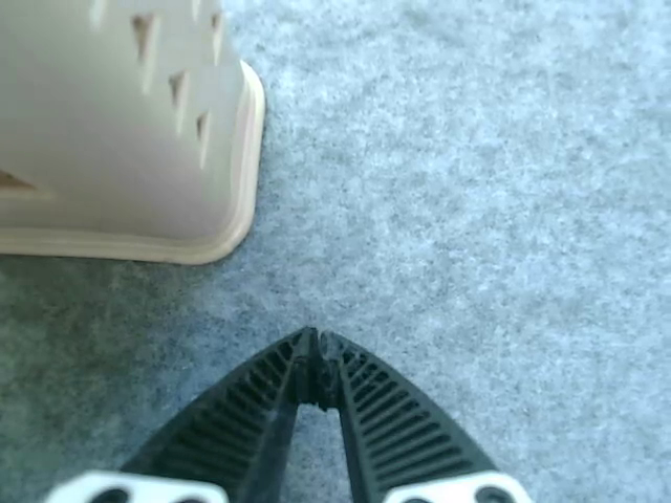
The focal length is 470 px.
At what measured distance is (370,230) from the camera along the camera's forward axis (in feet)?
0.503

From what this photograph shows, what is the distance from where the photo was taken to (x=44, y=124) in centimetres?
7.0

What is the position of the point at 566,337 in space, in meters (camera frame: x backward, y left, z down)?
(-0.145, -0.067, 0.026)

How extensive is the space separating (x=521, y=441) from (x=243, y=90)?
0.136m

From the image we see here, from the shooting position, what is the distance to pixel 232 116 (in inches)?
5.55

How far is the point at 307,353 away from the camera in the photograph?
10.8 cm

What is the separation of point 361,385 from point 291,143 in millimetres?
92

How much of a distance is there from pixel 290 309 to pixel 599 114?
12.3cm

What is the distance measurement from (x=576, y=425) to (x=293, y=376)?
9.0 centimetres

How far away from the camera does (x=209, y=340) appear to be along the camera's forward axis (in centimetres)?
14.6

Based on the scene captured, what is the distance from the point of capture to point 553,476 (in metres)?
0.137

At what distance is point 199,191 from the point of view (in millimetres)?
118

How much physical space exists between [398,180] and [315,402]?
79 millimetres

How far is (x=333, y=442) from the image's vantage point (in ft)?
0.457

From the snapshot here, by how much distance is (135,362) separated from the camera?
14.4 centimetres

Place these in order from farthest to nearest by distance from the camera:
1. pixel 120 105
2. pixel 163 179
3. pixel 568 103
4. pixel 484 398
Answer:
pixel 568 103 > pixel 484 398 > pixel 163 179 > pixel 120 105

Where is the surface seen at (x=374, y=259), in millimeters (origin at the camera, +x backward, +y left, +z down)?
(-151, -8, 2)

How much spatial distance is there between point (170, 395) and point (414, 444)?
0.089m

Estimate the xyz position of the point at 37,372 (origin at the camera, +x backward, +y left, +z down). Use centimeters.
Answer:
(-14.4, 9.4, 3.7)

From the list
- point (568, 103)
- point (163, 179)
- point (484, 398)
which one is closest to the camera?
point (163, 179)

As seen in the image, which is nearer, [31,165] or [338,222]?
[31,165]

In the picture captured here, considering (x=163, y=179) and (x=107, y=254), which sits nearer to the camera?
(x=163, y=179)

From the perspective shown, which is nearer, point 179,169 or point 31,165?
point 31,165
